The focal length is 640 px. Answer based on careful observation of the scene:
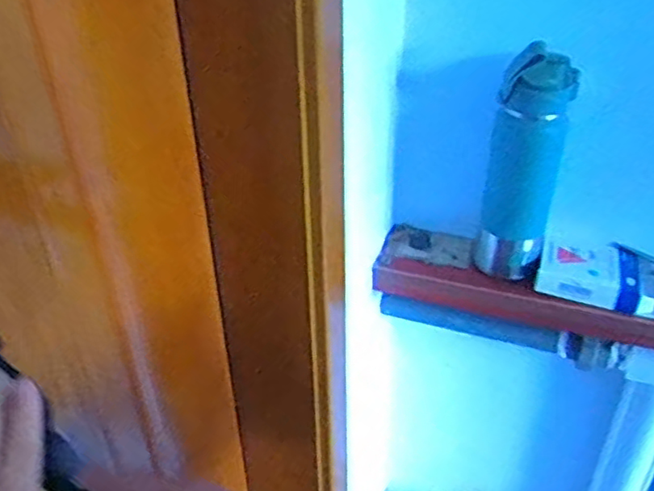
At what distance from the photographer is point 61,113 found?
391 mm

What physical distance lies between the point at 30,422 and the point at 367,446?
95.3cm

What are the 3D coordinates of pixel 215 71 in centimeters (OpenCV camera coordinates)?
(-8.7, -13.5, 49.3)

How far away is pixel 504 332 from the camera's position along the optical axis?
873mm

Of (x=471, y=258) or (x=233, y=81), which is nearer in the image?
(x=233, y=81)

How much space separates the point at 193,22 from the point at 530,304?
20.45 inches

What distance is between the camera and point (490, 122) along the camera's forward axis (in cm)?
73.2

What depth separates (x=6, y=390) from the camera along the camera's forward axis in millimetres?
337

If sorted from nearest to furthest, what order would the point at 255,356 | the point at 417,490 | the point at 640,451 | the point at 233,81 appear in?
the point at 233,81, the point at 255,356, the point at 640,451, the point at 417,490

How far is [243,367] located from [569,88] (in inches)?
19.21

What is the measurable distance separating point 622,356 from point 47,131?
28.69 inches

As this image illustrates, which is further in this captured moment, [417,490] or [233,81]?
[417,490]

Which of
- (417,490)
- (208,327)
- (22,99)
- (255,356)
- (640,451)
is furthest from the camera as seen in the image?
(417,490)

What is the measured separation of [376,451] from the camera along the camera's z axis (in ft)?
3.974

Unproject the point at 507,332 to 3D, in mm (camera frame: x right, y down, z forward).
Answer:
(246, 119, 869)

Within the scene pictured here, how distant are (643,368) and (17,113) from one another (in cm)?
77.2

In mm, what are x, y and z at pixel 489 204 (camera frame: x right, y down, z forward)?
(217, -54, 849)

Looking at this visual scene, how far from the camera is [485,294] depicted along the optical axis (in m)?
0.794

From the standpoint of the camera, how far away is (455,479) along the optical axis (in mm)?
1171

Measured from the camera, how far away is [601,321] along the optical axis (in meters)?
0.756

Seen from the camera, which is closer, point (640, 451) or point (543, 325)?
point (543, 325)

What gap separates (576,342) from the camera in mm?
829

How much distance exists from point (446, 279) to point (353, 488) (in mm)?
636
